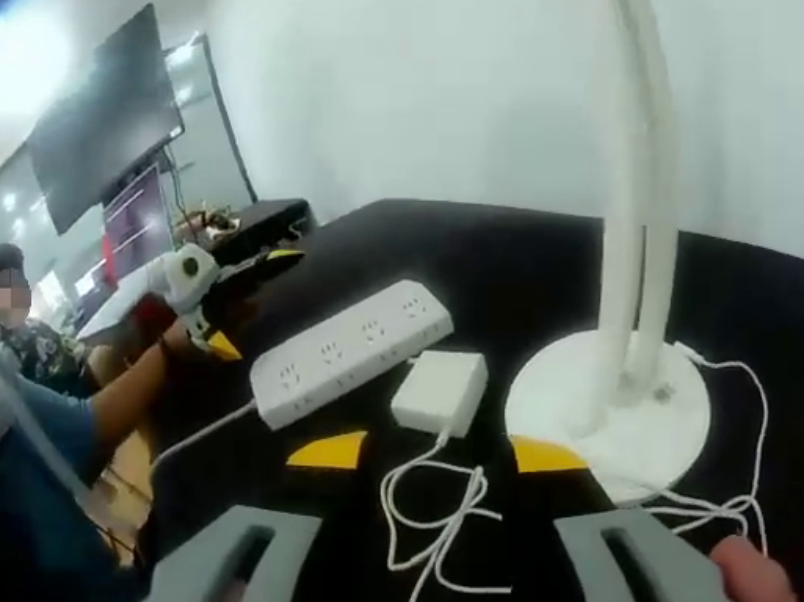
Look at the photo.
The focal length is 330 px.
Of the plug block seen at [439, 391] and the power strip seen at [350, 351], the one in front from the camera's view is the plug block.
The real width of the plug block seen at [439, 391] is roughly 5.7 cm.
